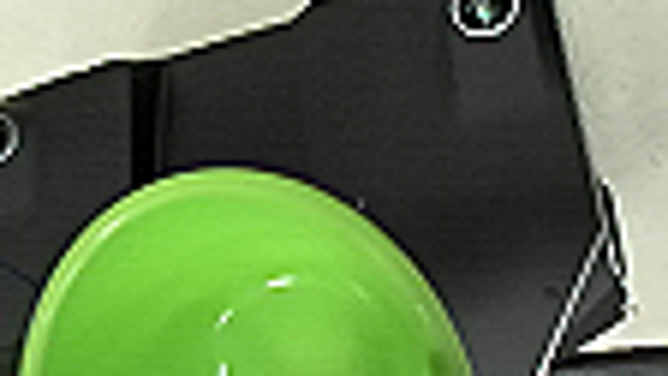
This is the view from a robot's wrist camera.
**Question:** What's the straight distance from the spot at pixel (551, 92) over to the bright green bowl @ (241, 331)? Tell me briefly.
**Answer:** About 12.9 inches apart.

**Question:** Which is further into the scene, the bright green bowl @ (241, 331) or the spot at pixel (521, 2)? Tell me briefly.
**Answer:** The spot at pixel (521, 2) is the more distant one.

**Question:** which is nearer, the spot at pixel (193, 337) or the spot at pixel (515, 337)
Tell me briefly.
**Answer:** Pretty sure it's the spot at pixel (193, 337).

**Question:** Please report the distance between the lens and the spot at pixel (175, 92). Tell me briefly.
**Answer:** Approximately 23.7 inches.

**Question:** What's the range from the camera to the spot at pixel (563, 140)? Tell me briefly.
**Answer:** About 15.7 inches.

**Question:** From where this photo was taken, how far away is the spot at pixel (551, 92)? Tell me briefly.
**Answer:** The spot at pixel (551, 92) sits about 16.0 inches away.

